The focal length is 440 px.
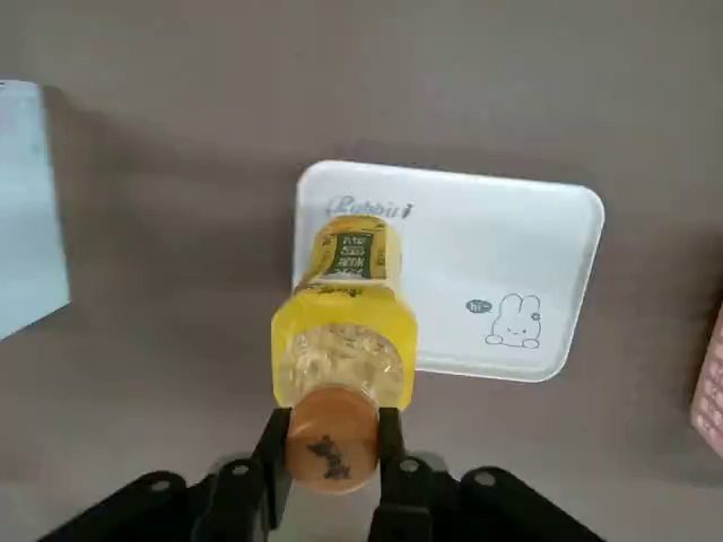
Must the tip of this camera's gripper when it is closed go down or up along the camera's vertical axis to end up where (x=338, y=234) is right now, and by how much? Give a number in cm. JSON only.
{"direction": "up", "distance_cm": 7.8}

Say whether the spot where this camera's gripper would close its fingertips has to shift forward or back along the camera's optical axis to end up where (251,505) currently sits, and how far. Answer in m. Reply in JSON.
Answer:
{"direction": "back", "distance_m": 0.061}

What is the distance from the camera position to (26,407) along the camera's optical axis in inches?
22.03

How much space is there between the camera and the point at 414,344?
0.18m

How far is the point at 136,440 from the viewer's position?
56.5 centimetres

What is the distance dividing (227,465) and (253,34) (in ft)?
1.34

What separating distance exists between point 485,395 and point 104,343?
18.02 inches

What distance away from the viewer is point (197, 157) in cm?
44.6

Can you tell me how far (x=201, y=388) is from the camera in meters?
0.53

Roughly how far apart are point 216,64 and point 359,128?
0.15 metres

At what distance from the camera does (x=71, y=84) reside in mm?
430

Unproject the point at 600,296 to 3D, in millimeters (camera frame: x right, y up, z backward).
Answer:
(254, -25, -465)

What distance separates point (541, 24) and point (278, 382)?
0.39m

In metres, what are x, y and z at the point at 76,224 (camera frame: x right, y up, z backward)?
(-0.315, 0.054, -0.476)

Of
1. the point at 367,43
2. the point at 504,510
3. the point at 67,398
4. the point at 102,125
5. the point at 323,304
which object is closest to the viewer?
the point at 504,510

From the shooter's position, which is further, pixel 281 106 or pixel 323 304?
pixel 281 106

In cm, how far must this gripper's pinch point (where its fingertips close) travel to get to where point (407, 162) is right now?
32.8

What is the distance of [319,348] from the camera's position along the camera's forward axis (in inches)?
6.46

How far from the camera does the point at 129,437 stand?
0.56 m

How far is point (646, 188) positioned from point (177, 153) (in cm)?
47.1

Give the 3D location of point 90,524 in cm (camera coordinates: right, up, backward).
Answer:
(-5.6, -5.2, -8.9)

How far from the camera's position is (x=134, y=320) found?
50.9 cm

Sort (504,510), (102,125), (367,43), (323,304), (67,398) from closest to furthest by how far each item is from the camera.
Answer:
(504,510)
(323,304)
(367,43)
(102,125)
(67,398)

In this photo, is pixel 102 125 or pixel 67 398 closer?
pixel 102 125

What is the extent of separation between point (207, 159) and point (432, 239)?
0.804ft

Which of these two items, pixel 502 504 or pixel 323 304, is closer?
pixel 502 504

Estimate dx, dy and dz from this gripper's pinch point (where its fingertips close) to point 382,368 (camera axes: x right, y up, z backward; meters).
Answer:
(0.016, 0.019, -0.005)
